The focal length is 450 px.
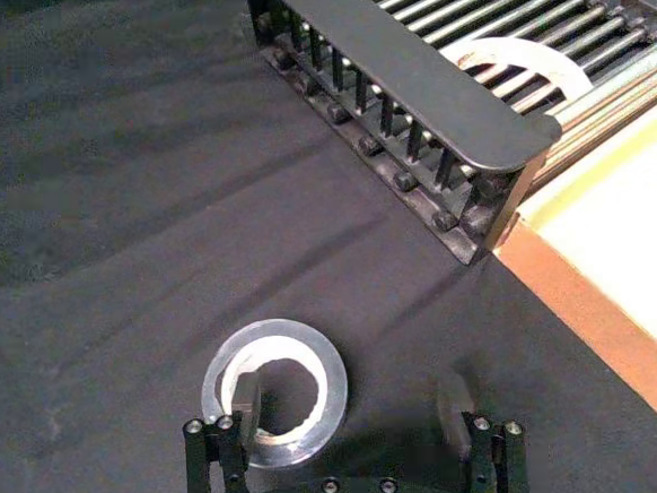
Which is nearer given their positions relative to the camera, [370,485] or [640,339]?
[370,485]

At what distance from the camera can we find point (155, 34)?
1.124ft

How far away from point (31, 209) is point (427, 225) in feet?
0.761

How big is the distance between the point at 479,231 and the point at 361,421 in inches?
3.99

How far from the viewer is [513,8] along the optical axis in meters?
0.323

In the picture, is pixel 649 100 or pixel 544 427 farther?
pixel 649 100

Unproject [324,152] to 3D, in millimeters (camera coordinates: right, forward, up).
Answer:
(-2, 273, 58)

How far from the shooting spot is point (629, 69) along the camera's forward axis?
18.3 centimetres

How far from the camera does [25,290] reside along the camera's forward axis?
0.781 feet

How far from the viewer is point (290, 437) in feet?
0.559

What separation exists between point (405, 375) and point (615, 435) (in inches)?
3.58

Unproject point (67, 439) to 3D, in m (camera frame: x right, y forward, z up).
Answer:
(-0.118, 0.198, -0.087)

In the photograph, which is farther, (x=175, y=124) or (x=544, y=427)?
(x=175, y=124)

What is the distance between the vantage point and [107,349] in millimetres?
218

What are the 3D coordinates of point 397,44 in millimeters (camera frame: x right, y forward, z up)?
(29, 185, 84)

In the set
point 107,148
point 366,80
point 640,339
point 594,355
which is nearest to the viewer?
point 640,339

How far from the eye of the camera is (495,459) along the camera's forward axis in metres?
0.147

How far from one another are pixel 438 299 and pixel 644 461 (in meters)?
0.107

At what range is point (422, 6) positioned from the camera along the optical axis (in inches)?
12.55

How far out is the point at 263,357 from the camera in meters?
0.199

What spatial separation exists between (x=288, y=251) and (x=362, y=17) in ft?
0.387

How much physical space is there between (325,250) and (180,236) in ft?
0.270

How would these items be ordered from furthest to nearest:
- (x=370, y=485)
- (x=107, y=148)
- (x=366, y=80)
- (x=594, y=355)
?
1. (x=107, y=148)
2. (x=366, y=80)
3. (x=594, y=355)
4. (x=370, y=485)
